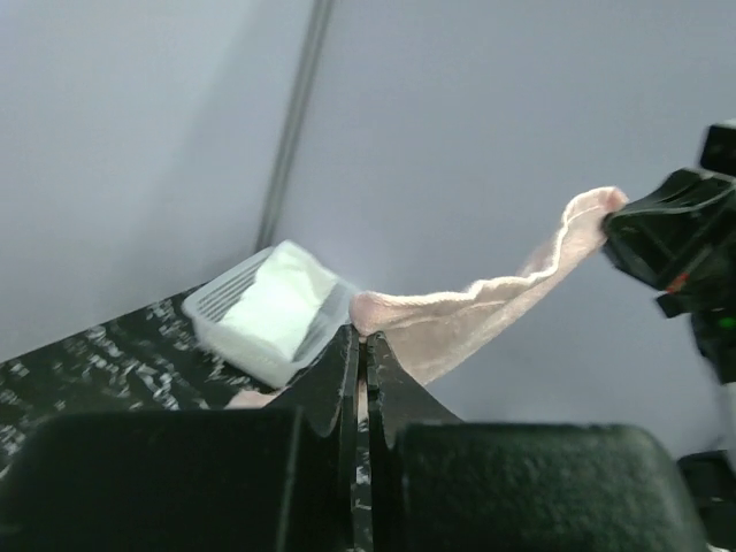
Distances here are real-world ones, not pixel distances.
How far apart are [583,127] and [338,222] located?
1.759 feet

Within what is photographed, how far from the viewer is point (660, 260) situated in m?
0.37

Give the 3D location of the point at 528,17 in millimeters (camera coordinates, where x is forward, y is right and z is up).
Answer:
(747, 267, 442)

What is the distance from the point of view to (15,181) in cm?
59.6

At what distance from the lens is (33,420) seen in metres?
0.65

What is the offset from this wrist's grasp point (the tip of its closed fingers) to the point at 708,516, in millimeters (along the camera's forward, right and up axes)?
(391, 414, -269)

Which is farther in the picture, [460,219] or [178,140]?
[460,219]

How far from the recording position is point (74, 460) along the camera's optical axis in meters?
0.03

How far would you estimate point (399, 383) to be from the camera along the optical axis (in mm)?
93

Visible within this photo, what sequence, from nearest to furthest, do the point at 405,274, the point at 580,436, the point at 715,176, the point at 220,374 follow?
the point at 580,436 < the point at 715,176 < the point at 220,374 < the point at 405,274

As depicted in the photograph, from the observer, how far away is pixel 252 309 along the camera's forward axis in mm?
923

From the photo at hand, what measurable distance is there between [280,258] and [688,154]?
81.0cm

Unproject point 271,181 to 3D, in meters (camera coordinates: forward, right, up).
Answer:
(1.070, -0.233, 0.237)

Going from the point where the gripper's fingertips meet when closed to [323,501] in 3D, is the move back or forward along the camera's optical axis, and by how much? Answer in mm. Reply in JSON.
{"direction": "back", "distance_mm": 93}

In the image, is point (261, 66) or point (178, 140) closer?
point (178, 140)

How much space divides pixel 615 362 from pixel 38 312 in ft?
3.38

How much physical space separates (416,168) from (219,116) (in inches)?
15.50

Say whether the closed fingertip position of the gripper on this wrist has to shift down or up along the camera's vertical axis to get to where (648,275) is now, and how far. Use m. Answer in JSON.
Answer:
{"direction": "up", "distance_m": 0.023}

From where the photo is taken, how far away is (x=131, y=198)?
76.9cm

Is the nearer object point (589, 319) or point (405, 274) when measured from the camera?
point (589, 319)

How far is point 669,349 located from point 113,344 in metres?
1.01

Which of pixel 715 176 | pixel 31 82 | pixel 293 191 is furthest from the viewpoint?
pixel 293 191

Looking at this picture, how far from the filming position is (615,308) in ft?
2.68

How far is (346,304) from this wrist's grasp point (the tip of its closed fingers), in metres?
0.89

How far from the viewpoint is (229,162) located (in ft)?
3.03

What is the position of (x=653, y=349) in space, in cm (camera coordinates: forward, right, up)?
(81.2, 51.9, -12.6)

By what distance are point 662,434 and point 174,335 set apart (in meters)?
0.96
